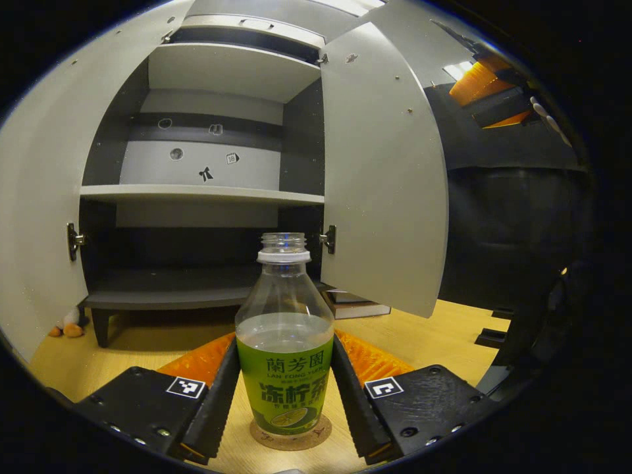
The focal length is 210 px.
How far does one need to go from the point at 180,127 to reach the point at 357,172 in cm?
52.8

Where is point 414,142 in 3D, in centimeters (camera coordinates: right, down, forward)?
(15.6, -16.2, 26.7)

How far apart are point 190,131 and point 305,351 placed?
2.182ft

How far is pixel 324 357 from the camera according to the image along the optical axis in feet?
0.346

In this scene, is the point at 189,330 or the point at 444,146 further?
the point at 444,146

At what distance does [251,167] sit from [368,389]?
25.88 inches

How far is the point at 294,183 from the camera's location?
57.2 cm

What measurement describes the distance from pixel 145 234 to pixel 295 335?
0.544m

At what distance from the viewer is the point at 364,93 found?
328 millimetres

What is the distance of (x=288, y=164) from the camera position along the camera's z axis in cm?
60.1

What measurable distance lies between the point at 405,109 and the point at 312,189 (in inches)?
12.18

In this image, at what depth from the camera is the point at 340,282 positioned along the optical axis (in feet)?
1.321

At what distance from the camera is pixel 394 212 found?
1.019ft

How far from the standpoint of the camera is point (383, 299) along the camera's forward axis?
12.69 inches

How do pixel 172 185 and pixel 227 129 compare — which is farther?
pixel 227 129

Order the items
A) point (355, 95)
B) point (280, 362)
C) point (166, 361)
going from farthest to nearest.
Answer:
point (355, 95), point (166, 361), point (280, 362)

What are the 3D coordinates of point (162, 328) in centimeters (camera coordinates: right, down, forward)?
(-34.4, 24.2, 34.5)

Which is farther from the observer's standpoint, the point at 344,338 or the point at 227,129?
the point at 227,129

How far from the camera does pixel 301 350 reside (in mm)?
95

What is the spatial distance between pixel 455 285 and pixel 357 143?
120.0 cm

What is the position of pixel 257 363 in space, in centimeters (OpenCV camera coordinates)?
(-3.0, 8.0, 9.4)

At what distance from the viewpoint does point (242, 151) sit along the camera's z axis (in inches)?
22.55

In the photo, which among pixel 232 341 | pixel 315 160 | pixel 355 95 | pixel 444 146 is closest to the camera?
pixel 232 341
